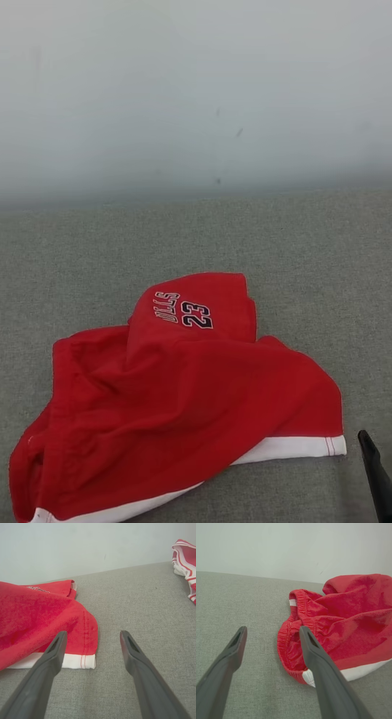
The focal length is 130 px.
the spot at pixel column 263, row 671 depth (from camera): 156 mm.
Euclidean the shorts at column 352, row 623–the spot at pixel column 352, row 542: 529 mm.
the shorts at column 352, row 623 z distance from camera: 191 mm.
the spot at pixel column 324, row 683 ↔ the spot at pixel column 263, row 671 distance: 106 mm.
